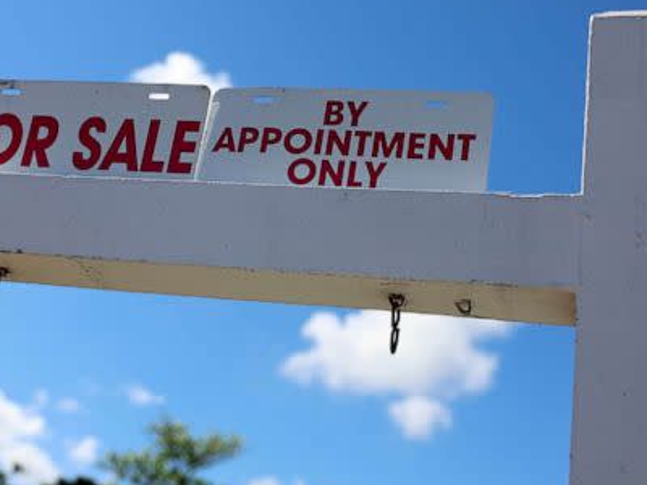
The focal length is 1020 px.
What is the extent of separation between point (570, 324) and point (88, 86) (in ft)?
8.50

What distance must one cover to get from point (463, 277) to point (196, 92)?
162 centimetres

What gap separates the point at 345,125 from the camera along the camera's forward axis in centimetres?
490

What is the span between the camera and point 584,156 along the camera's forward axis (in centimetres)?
452

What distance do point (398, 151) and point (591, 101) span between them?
88 cm

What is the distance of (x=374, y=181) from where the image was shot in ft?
15.7

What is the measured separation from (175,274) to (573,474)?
1.91m

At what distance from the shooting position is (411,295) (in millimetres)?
4622

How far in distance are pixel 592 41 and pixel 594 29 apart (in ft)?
0.20

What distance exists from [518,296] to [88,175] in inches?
81.6

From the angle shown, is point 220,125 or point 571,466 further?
point 220,125

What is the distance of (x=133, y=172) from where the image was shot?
4836 millimetres

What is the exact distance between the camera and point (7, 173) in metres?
4.70

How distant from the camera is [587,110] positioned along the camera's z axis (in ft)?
15.1

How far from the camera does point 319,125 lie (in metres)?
4.91

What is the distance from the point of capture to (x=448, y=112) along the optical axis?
16.0 feet

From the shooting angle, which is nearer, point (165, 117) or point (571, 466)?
point (571, 466)

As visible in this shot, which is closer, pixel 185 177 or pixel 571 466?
pixel 571 466

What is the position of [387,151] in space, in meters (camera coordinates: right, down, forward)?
(0.30, -0.43, 4.83)

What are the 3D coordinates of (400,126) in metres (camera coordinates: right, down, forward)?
(0.36, -0.55, 4.86)

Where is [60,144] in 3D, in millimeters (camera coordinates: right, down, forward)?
(-1281, -477, 4921)
